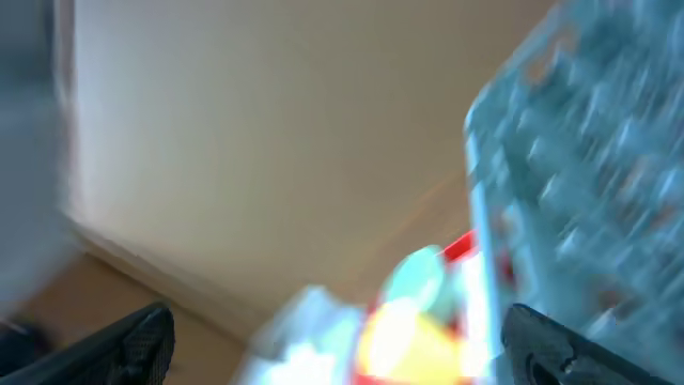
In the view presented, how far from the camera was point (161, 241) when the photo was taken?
3.349ft

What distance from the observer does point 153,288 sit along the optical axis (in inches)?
42.17

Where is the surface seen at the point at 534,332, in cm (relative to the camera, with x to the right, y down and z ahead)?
(4.6, 3.3, 8.0)

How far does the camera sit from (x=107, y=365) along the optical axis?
6.8 centimetres

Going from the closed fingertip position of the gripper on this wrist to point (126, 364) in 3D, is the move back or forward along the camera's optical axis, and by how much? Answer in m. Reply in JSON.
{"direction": "back", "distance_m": 0.020}

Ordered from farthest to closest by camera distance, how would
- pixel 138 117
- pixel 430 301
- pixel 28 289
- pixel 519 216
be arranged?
pixel 28 289, pixel 138 117, pixel 430 301, pixel 519 216

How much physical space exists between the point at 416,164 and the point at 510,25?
272 millimetres

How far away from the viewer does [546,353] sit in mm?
76

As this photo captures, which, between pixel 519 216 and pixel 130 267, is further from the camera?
pixel 130 267

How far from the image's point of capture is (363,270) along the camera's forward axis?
0.810 meters

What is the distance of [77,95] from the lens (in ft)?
2.541

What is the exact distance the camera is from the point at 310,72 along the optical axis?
607 millimetres

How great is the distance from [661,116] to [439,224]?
32.6cm

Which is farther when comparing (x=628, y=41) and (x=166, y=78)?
(x=166, y=78)

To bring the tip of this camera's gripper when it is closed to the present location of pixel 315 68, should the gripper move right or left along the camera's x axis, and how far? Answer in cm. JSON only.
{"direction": "left", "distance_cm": 4.0}

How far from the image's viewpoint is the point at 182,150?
791 millimetres

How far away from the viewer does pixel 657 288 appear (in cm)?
22.7

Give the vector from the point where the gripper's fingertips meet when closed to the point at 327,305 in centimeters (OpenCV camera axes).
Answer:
(-2.2, 18.8, 58.3)

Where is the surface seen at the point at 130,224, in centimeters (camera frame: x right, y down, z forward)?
(-60.8, 9.6, 100.8)

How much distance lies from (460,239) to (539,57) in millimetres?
232

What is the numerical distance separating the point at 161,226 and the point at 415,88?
0.793m

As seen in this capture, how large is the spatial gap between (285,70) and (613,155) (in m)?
0.495

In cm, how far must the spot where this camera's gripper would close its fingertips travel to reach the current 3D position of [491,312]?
16.6

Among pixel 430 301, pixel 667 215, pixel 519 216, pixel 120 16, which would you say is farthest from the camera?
pixel 120 16

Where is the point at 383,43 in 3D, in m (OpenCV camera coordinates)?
(0.071, -0.236, 0.551)

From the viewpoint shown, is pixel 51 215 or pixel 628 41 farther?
pixel 51 215

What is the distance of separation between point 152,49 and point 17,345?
52.0 centimetres
